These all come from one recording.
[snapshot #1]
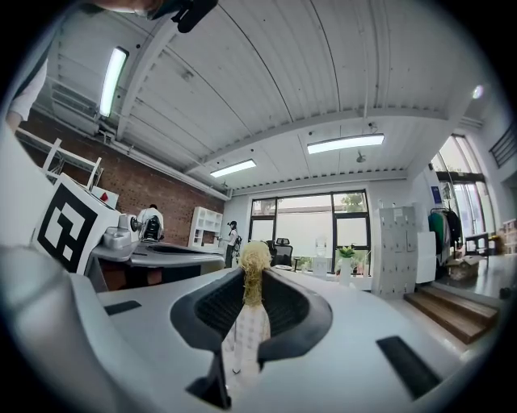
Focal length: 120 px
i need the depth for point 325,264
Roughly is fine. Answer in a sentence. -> Relative to the camera, point 325,264 sits at a depth of 2.3 m.
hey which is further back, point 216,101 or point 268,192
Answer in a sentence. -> Of point 216,101 and point 268,192, the one sitting further away is point 268,192.
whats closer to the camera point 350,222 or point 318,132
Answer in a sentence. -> The nearer to the camera, of point 350,222 and point 318,132, is point 318,132.
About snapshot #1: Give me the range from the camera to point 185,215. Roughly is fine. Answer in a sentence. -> The distance between the lens and point 185,215 is 3.2 m.
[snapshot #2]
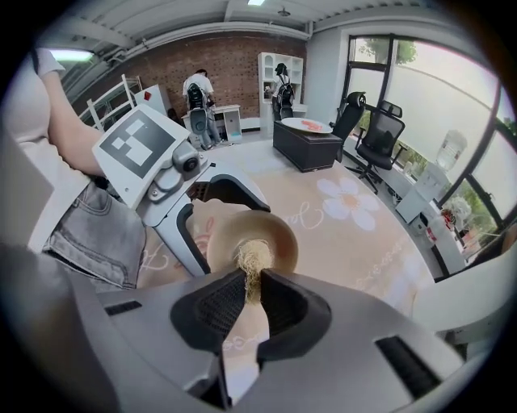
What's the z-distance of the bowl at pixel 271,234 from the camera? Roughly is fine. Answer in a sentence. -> From where the picture was taken, the bowl at pixel 271,234 is about 0.2 m away.
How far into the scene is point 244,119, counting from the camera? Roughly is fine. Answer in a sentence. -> Relative to the camera, point 244,119 sits at a depth of 2.7 m.
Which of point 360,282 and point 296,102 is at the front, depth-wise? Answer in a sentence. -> Looking at point 360,282 and point 296,102, the camera sits closer to point 360,282.
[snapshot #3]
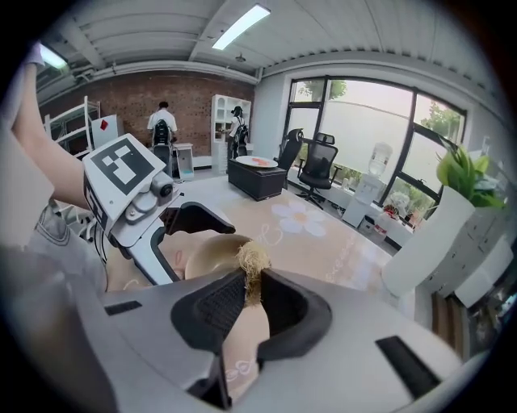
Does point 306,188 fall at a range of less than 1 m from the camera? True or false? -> False.
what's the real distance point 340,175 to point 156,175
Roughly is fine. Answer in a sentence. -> Going straight from point 340,175 to point 156,175 covers 2.9 m.
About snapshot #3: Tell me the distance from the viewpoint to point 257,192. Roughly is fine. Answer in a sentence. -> Point 257,192 has a depth from the camera of 0.4 m.
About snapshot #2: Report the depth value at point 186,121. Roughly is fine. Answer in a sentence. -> The camera is separated from point 186,121 by 2.0 m.
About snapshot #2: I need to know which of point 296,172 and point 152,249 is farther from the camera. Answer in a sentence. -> Of point 296,172 and point 152,249, the one sitting further away is point 296,172.
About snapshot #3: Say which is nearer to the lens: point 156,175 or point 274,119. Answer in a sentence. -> Comparing how far point 156,175 and point 274,119 are from the camera, the nearer is point 156,175.
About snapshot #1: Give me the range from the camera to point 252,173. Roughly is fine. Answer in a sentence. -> The picture puts point 252,173 at a depth of 3.3 m.
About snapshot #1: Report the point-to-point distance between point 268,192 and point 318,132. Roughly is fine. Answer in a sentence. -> distance from point 268,192 to point 318,132 is roughly 2.4 m
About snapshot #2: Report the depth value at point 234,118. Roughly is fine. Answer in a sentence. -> Point 234,118 is at a depth of 2.3 m.
